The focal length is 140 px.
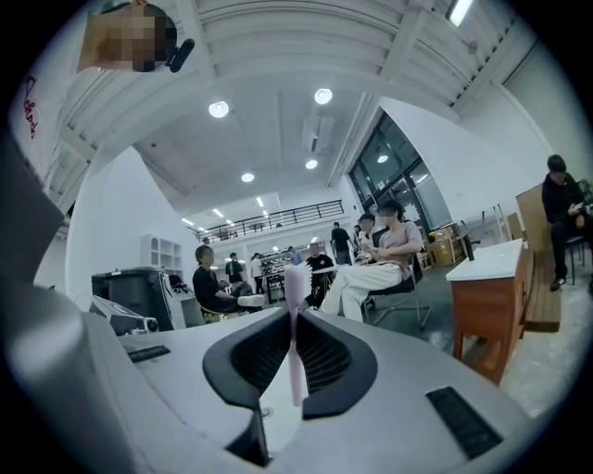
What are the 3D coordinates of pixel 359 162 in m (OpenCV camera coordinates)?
(2.568, -3.042, 5.153)

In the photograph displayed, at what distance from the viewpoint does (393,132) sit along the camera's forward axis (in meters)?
3.11

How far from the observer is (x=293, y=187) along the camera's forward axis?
6.62 meters

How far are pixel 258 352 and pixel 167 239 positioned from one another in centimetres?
361.0

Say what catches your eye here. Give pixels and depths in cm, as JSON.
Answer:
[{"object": "pale pink toothbrush", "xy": [295, 324], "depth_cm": 9.4}]

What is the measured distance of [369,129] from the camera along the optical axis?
357.0cm

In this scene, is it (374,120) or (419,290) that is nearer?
(419,290)

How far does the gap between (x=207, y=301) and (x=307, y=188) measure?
649.5 cm

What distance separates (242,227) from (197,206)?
252.8 centimetres

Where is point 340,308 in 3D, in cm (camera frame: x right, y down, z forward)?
(36.9, 62.7, 108.6)

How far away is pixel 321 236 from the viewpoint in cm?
624.0

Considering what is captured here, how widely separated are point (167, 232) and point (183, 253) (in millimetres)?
676

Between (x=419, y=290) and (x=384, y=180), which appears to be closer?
(x=419, y=290)

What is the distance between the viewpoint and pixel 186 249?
3053 millimetres

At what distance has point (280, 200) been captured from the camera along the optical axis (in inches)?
257.96

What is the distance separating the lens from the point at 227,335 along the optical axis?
6.4 cm

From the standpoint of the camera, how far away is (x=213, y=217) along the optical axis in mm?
6262
